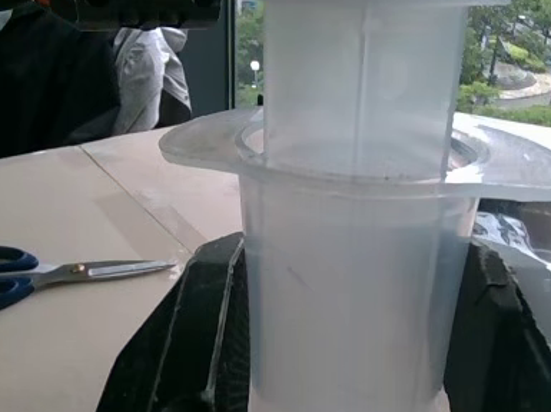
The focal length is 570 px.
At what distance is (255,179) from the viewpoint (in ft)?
0.26

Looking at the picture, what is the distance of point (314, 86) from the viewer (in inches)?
2.92

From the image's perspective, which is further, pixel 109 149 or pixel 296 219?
pixel 109 149

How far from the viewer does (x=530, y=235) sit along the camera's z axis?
1.085ft

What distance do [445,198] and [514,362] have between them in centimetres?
2.2

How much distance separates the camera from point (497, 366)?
2.71 inches

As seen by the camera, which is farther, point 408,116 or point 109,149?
point 109,149

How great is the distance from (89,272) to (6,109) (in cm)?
59.5

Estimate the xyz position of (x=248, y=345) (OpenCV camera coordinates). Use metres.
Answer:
(-0.004, 0.021, 0.087)

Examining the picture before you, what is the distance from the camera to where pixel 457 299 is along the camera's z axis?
0.272 ft

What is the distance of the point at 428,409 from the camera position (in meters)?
0.09

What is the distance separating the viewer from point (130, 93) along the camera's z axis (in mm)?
836

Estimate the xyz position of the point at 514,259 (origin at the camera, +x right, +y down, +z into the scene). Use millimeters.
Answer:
(33, 7, 78)

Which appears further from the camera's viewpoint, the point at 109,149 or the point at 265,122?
the point at 109,149

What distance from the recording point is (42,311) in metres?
0.34

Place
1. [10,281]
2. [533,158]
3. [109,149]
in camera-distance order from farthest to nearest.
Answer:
[109,149], [10,281], [533,158]

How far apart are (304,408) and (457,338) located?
1.02 inches

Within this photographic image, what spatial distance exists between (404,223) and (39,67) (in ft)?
2.91

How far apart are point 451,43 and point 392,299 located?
0.03 m

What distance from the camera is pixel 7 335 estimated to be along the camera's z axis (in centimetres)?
32.5

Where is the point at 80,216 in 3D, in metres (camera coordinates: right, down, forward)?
(-0.152, 0.009, 0.445)

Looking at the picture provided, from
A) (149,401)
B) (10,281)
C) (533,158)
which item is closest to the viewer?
(149,401)

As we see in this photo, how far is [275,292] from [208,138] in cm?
2.7
